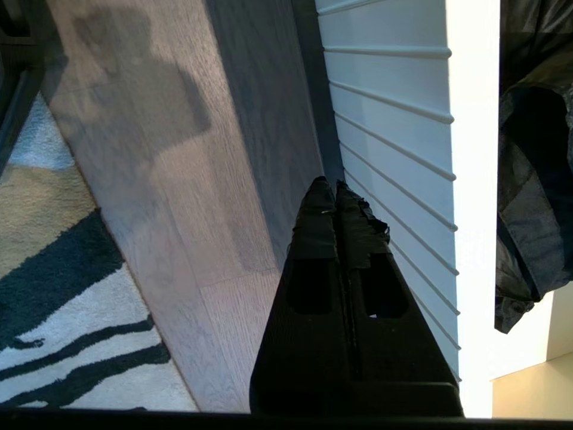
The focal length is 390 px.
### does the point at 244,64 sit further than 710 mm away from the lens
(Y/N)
N

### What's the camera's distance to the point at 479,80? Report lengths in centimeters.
approx. 11.8 cm

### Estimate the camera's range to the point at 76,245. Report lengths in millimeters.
approx. 539 mm

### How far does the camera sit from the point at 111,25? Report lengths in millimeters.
approx. 453 mm

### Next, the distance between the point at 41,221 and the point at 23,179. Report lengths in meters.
approx. 0.060 m

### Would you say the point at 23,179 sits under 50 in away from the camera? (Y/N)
Y

